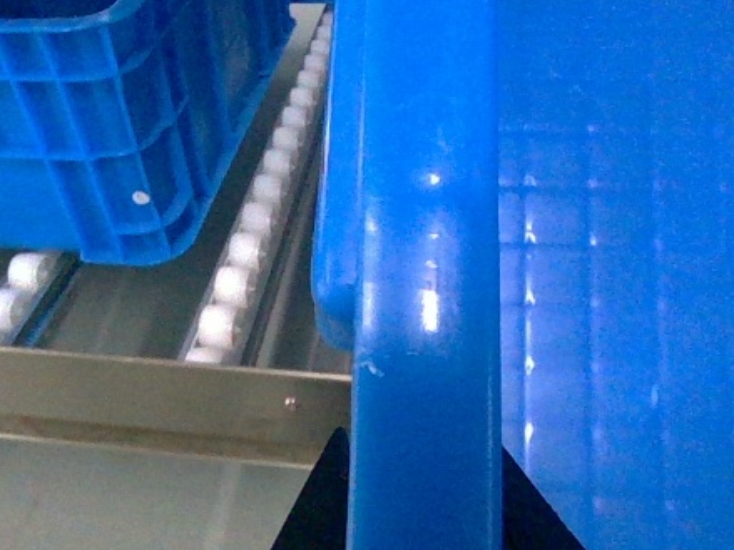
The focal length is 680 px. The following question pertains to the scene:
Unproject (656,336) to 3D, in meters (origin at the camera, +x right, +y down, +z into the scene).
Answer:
(0.095, 0.020, 0.223)

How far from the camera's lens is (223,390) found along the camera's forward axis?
0.371 meters

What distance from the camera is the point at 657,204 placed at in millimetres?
230

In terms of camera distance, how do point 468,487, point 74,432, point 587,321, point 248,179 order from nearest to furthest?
point 468,487
point 587,321
point 74,432
point 248,179

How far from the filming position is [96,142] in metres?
0.378

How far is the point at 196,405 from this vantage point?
379mm

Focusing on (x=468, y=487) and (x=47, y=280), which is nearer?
(x=468, y=487)

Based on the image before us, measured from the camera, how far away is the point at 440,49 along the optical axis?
0.261 ft

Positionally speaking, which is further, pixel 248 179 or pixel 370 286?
pixel 248 179

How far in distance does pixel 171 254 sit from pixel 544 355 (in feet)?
0.959

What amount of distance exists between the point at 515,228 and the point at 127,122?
23.7 cm

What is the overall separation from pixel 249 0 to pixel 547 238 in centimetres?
40.4

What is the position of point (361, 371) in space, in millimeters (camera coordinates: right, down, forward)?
(-1, 10, 68)

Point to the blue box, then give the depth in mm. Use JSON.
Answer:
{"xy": [49, 104], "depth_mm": 365}

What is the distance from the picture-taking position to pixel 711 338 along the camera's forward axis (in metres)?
0.225

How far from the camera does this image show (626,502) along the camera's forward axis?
213 mm

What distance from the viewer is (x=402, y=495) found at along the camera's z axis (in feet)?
0.214

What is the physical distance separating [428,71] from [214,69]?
1.409ft

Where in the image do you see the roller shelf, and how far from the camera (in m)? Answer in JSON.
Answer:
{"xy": [233, 263], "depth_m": 0.476}
